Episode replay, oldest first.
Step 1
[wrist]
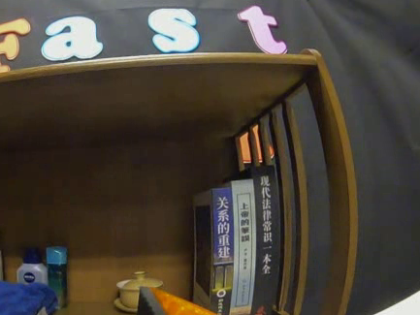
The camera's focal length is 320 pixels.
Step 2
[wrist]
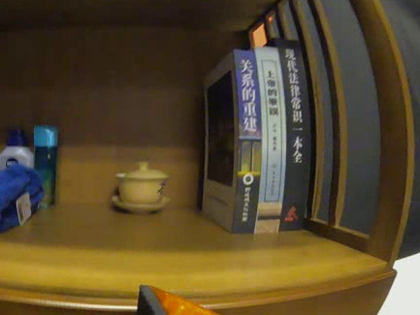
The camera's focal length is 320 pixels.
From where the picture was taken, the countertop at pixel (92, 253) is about 254 millimetres away.
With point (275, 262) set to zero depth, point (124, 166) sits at 283 millimetres.
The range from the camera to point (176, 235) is 354 millimetres.
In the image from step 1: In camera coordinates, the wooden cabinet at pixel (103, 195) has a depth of 626 millimetres.
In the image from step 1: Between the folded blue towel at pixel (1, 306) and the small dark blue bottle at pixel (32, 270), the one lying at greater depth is the small dark blue bottle.
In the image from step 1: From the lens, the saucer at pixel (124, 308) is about 511 millimetres away.
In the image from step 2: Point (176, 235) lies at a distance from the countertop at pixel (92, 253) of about 119 millimetres.
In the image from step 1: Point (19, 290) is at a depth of 403 millimetres.
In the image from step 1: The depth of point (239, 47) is 1551 millimetres.
